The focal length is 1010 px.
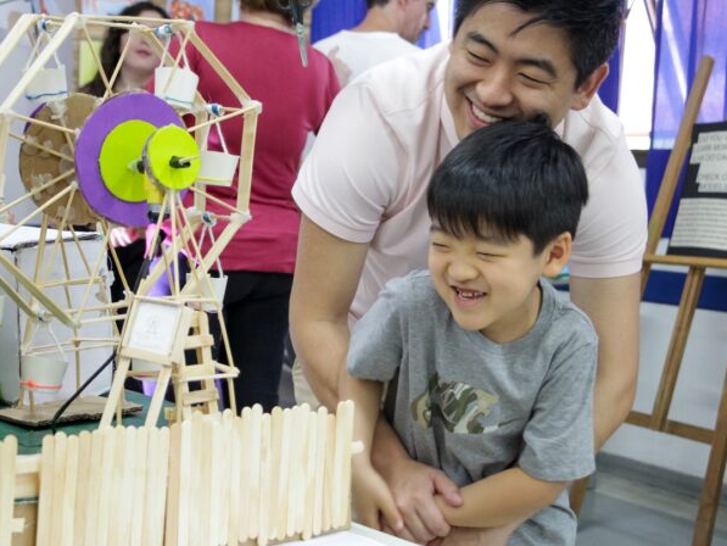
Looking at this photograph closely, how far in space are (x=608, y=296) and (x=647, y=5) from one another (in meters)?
2.33

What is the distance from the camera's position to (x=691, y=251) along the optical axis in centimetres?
309

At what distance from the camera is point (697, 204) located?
123 inches

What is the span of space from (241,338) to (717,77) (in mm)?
2027

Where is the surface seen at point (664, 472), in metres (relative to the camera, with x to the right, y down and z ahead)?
(1.03, 0.68, 3.53)

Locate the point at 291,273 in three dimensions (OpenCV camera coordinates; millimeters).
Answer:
(-146, 1, 2048)

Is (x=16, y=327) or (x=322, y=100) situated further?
(x=322, y=100)

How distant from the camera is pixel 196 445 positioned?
0.90 meters

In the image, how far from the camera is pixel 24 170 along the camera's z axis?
122cm

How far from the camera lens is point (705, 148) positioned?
314 centimetres

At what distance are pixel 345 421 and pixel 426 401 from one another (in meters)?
0.22

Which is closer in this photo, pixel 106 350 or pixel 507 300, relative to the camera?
pixel 507 300

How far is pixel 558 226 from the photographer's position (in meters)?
1.12

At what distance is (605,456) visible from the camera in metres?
3.73

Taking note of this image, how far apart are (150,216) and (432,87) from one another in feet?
1.46

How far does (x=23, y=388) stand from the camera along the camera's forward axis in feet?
4.27

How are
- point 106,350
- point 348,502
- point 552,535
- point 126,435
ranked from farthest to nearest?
1. point 106,350
2. point 552,535
3. point 348,502
4. point 126,435

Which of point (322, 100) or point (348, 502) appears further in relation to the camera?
point (322, 100)

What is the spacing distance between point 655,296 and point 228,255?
2020 mm

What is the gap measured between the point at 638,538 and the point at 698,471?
0.50m

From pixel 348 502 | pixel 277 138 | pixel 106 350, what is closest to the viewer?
pixel 348 502

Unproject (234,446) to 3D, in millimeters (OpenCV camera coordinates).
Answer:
(-118, 159, 927)

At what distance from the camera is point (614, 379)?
1.37m
